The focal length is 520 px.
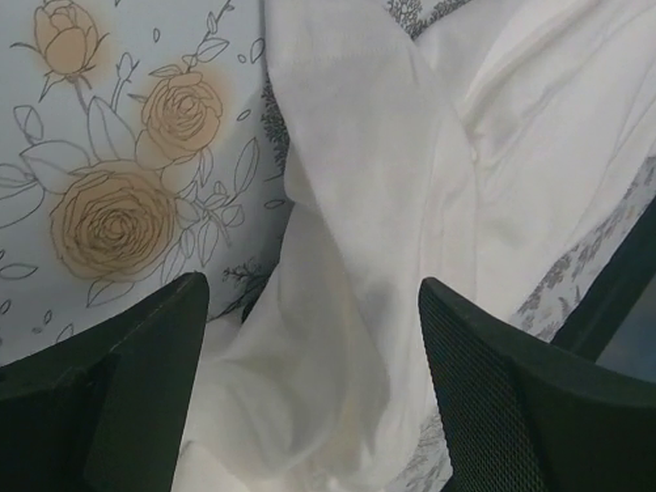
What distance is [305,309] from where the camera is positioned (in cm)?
18.5

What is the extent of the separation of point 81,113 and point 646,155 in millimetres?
347

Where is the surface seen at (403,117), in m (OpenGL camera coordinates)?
(0.027, 0.046, -0.181)

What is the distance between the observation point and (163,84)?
15.3 cm

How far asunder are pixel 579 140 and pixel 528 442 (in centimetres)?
23.1

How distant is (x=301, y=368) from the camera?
191 millimetres

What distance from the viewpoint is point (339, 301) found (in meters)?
0.175

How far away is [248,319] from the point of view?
7.73 inches

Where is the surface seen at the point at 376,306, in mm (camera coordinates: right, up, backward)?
(15, -19, -163)

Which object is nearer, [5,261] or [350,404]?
[5,261]

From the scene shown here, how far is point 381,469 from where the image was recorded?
0.592 feet

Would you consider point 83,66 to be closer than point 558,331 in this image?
Yes

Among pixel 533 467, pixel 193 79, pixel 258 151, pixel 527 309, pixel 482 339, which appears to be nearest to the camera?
pixel 533 467

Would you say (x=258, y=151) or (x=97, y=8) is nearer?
(x=97, y=8)

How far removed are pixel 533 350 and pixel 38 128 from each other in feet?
0.436

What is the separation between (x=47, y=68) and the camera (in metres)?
0.132

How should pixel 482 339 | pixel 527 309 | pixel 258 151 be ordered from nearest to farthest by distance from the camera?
pixel 482 339
pixel 258 151
pixel 527 309

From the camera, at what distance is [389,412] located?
0.168 meters

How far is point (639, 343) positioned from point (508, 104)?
51.4 cm

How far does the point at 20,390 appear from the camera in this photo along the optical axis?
0.065 meters

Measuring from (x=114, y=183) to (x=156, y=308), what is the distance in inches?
2.36

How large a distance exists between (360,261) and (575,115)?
0.543ft

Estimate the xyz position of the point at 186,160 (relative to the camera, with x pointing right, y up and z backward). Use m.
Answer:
(-0.047, 0.028, -0.167)
